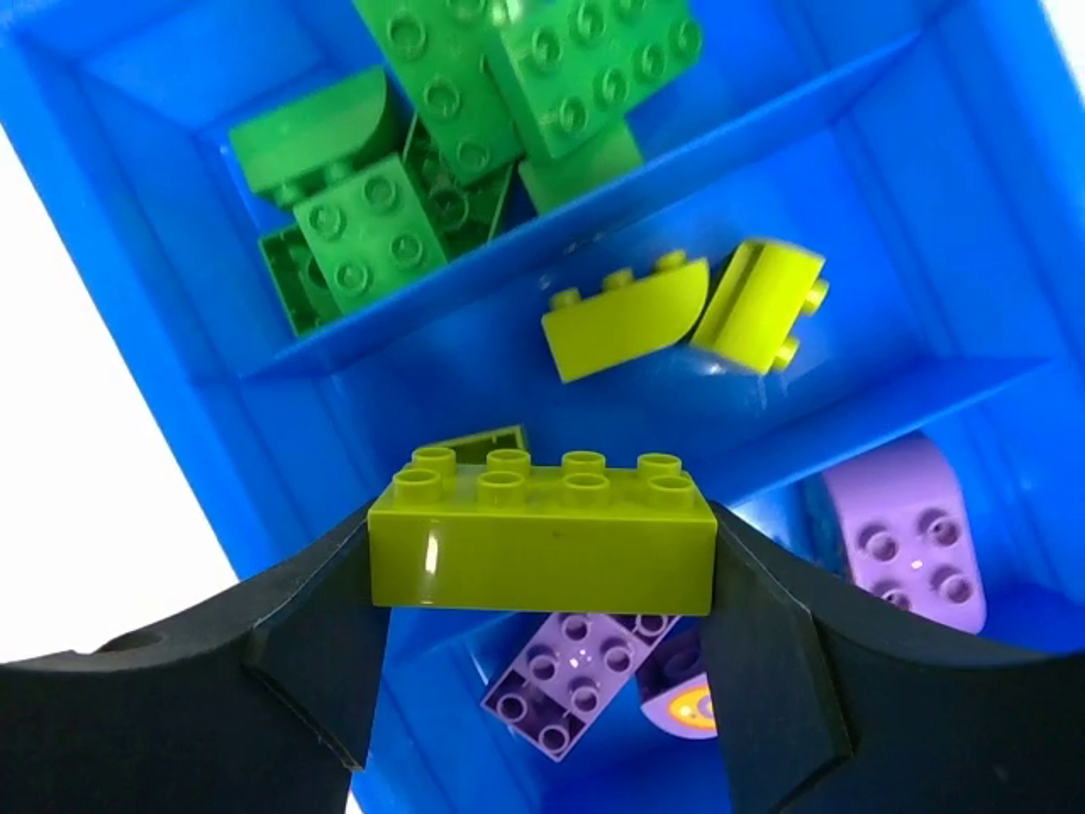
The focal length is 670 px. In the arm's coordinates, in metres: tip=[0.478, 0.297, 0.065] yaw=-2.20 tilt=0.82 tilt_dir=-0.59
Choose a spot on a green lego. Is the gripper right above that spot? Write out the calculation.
Green lego: pixel (502, 535)
Spot straight below the gripper: (542, 512)
Gap right in the image ≈ -0.006 m
Gap up in the image ≈ 0.001 m
Image right, in the arm's axes = (cos(yaw), sin(yaw)) = (cos(-2.20), sin(-2.20)) = (-0.589, -0.808)
Image up, in the arm's axes = (-sin(yaw), cos(yaw)) = (0.808, -0.589)
Move = gap right × image right + gap up × image up = -0.006 × (-0.589, -0.808) + 0.001 × (0.808, -0.589) = (0.004, 0.004) m
Goal = tip + move = (0.478, 0.297) + (0.004, 0.004) = (0.482, 0.301) m
Distance to move = √(0.004² + 0.004²) = 0.006 m
Lined up (within 0.02 m)? 0.006 < 0.02, so yes
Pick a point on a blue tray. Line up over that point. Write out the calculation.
Blue tray: pixel (899, 136)
Spot straight below the gripper: (542, 512)
Gap right in the image ≈ 0.090 m
Gap up in the image ≈ 0.091 m
Image right, in the arm's axes = (cos(yaw), sin(yaw)) = (cos(-2.20), sin(-2.20)) = (-0.589, -0.808)
Image up, in the arm's axes = (-sin(yaw), cos(yaw)) = (0.808, -0.589)
Move = gap right × image right + gap up × image up = 0.090 × (-0.589, -0.808) + 0.091 × (0.808, -0.589) = (0.021, -0.126) m
Goal = tip + move = (0.478, 0.297) + (0.021, -0.126) = (0.499, 0.171) m
Distance to move = √(0.021² + (-0.126)²) = 0.128 m
Lined up already (within 0.02 m)? 0.128 ≥ 0.02, so no
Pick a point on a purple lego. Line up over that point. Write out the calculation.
Purple lego: pixel (582, 657)
Spot straight below the gripper: (542, 512)
Gap right in the image ≈ 0.009 m
Gap up in the image ≈ -0.054 m
Image right, in the arm's axes = (cos(yaw), sin(yaw)) = (cos(-2.20), sin(-2.20)) = (-0.589, -0.808)
Image up, in the arm's axes = (-sin(yaw), cos(yaw)) = (0.808, -0.589)
Move = gap right × image right + gap up × image up = 0.009 × (-0.589, -0.808) + (-0.054) × (0.808, -0.589) = (-0.049, 0.025) m
Goal = tip + move = (0.478, 0.297) + (-0.049, 0.025) = (0.429, 0.322) m
Distance to move = √((-0.049)² + 0.025²) = 0.055 m
Lined up already (within 0.02 m)? 0.055 ≥ 0.02, so no
